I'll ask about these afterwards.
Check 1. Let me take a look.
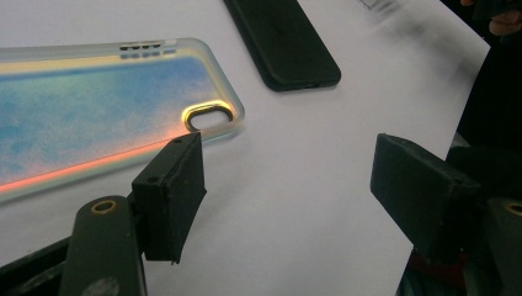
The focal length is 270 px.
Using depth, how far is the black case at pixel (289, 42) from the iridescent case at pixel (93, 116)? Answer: 15.8cm
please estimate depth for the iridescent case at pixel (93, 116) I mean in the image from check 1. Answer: 14.3cm
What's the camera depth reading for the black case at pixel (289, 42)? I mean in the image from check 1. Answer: 22.4cm
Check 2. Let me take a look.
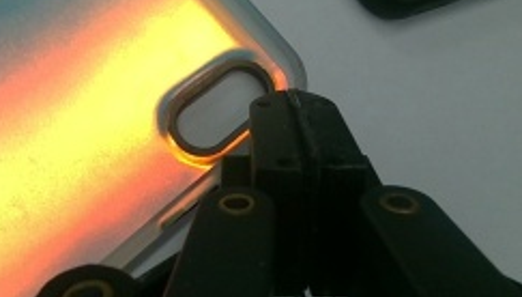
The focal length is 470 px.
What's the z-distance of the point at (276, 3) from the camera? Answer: 12.9cm
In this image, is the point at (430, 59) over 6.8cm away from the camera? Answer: Yep
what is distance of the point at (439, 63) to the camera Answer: 14.3cm
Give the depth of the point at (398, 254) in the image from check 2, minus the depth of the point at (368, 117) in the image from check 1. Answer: -17.6cm
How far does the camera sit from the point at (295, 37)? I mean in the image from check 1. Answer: 23.1cm
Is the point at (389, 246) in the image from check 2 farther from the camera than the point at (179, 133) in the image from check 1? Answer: Nope
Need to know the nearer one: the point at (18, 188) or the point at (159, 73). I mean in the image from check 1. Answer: The point at (18, 188)
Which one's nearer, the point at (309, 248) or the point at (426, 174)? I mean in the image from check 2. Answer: The point at (309, 248)
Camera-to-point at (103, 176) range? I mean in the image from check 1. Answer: 13.1cm
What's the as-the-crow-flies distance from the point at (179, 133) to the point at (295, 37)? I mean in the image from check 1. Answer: 13.9cm
